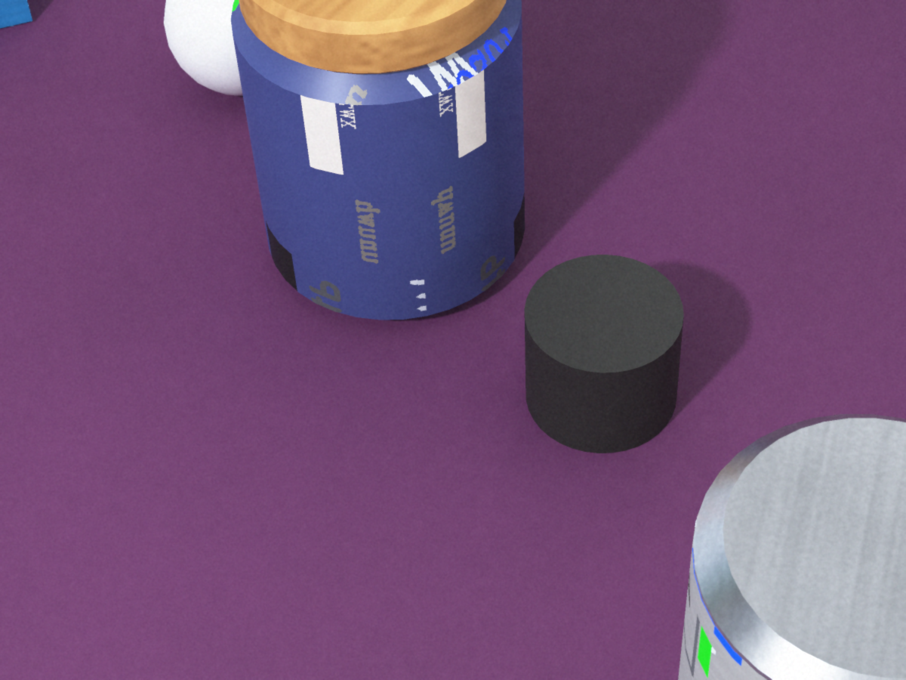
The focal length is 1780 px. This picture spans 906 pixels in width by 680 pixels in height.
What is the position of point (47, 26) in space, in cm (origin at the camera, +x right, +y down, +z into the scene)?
(-12.6, -9.7, 55.3)

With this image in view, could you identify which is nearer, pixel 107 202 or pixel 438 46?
pixel 438 46

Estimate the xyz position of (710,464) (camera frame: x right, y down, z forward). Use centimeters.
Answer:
(6.2, 3.0, 43.2)

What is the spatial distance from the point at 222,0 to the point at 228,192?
53 millimetres

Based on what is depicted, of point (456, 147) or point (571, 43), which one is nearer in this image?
point (456, 147)

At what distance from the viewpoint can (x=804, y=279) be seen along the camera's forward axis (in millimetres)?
471

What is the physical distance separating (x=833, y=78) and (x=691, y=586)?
0.960 feet

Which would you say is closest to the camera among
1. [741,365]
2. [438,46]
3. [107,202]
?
[438,46]

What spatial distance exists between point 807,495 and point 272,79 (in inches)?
7.67

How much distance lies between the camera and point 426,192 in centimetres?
42.7

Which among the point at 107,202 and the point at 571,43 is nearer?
the point at 107,202

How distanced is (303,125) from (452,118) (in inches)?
1.37

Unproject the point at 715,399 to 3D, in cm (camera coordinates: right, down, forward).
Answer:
(6.6, 1.5, 44.5)

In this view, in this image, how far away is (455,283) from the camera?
455 mm

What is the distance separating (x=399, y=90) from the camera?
1.325ft

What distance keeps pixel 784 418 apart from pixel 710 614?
19.3cm

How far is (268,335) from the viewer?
1.527ft

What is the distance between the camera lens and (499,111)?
42.6cm

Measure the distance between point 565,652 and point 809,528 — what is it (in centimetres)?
15.1

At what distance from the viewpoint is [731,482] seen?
264 millimetres

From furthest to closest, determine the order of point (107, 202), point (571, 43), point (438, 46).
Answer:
point (571, 43), point (107, 202), point (438, 46)

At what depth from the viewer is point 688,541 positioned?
418 millimetres

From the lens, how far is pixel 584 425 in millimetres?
428
